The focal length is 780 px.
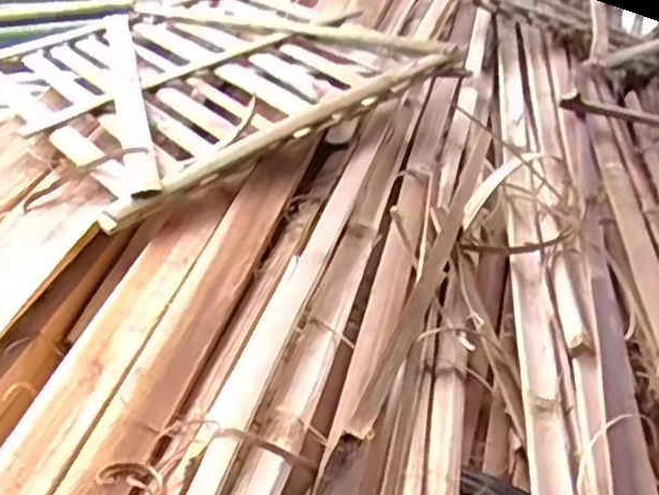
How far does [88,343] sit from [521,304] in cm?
39.1

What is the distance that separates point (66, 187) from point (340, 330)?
0.350m

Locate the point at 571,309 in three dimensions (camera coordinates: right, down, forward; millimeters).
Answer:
(222, 57, 724)

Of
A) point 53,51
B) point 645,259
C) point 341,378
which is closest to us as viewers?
point 341,378

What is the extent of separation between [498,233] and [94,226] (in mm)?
410

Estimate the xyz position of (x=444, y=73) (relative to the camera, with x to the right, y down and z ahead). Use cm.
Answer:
(14.2, -21.4, 96.5)

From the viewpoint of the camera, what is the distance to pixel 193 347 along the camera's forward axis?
650 mm

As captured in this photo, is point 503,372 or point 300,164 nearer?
point 503,372

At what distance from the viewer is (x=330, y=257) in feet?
2.387

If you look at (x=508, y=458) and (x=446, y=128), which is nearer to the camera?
(x=508, y=458)

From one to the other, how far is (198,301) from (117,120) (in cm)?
29.5

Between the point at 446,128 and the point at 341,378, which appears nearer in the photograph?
the point at 341,378

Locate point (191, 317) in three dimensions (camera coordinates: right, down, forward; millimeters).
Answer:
(-119, 60, 670)

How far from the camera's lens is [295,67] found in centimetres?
95.4

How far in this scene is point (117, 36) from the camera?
1042mm

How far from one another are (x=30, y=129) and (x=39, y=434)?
1.455 feet

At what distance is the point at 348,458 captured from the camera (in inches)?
22.38

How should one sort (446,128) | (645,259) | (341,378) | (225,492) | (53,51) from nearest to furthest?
(225,492), (341,378), (645,259), (446,128), (53,51)

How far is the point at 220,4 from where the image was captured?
118.4 cm

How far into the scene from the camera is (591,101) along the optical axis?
0.969 meters

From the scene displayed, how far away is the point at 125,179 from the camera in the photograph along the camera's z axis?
0.767m

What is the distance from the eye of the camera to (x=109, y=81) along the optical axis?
950 millimetres

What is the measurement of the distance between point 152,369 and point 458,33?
0.734m
